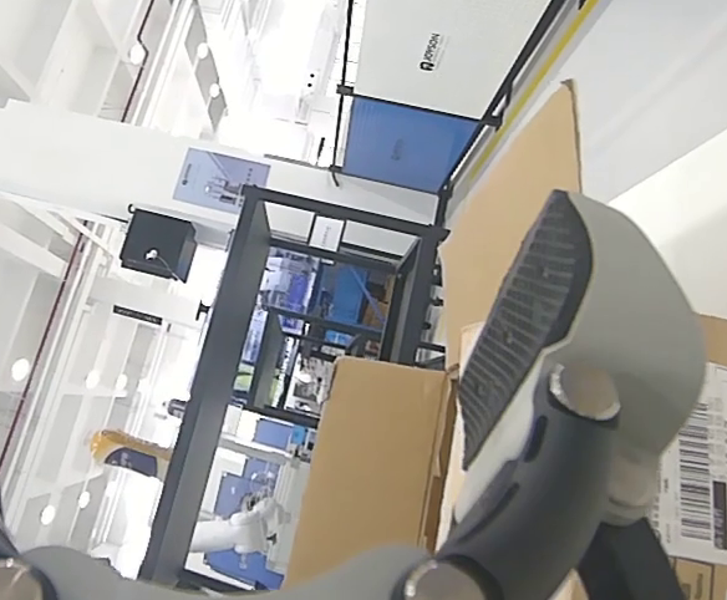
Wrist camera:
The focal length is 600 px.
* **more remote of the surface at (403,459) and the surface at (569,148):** The surface at (403,459).
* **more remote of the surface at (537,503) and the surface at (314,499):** The surface at (314,499).
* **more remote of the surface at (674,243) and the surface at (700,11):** The surface at (700,11).
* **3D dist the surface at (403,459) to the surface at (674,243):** 301mm.
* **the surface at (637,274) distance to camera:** 91mm.
